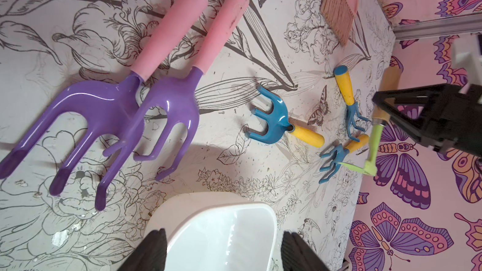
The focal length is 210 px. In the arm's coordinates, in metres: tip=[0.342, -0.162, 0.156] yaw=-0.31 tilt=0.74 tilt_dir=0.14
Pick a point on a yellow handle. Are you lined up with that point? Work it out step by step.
Yellow handle: at (342, 75)
Where the gripper would land, going straight down: (133, 160)
Gap right in the image ≈ 0.389 m
Gap up in the image ≈ 0.091 m
Image right, in the arm's axes = (cos(yaw), sin(yaw)) = (cos(-0.31), sin(-0.31)) = (0.952, -0.305)
Image up, in the arm's axes = (-sin(yaw), cos(yaw)) = (0.305, 0.952)
Move = gap right × image right + gap up × image up = 0.389 × (0.952, -0.305) + 0.091 × (0.305, 0.952) = (0.398, -0.032) m
New position = tip + move = (0.342, -0.162) + (0.398, -0.032) = (0.740, -0.194) m
Length of the move = √(0.398² + (-0.032)²) = 0.399 m
Lined up (within 0.02 m)? 0.399 ≥ 0.02, so no
